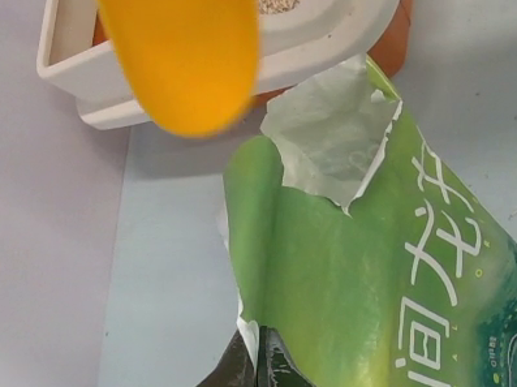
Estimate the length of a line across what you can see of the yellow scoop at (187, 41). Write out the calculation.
Actual size ≈ 5.9 cm
Edges: (111, 41), (258, 41)
Size in pixels = 258 - 111 = 147 px
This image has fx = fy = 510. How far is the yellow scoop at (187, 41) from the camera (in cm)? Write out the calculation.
Distance from the camera = focal length * actual size / size in pixels = 510 * 5.9 / 147 = 20.5 cm
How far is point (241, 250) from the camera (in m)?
0.156
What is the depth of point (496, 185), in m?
0.376
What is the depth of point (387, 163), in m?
0.217
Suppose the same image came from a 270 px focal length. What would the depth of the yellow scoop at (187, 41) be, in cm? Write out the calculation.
Distance from the camera = focal length * actual size / size in pixels = 270 * 5.9 / 147 = 10.8 cm
